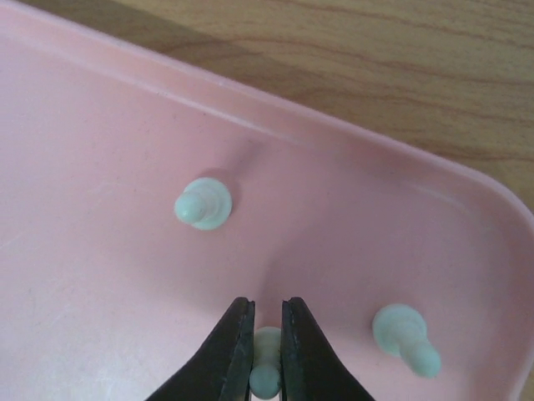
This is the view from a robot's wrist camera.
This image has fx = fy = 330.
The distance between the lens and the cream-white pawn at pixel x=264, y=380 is 7.8 centimetres.
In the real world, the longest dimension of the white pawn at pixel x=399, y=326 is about 2.3 centimetres.
